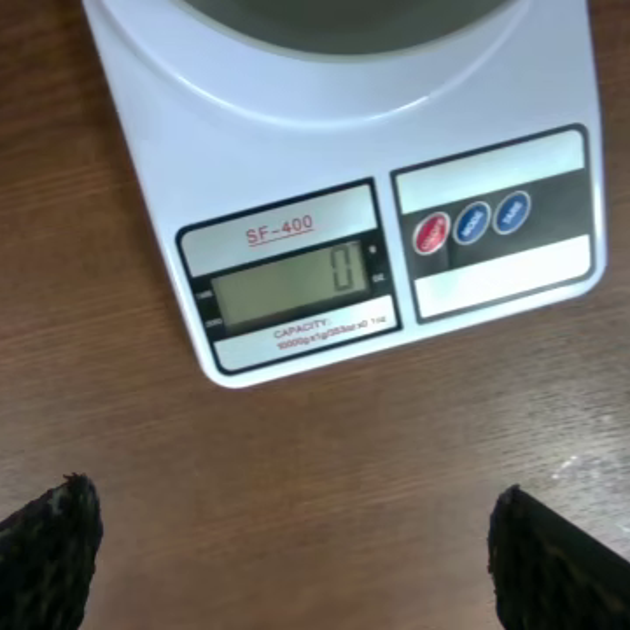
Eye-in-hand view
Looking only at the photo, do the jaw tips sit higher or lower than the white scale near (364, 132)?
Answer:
Lower
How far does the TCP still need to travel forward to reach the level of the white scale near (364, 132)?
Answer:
Roughly 118mm
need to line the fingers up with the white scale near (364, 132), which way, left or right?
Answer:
Right
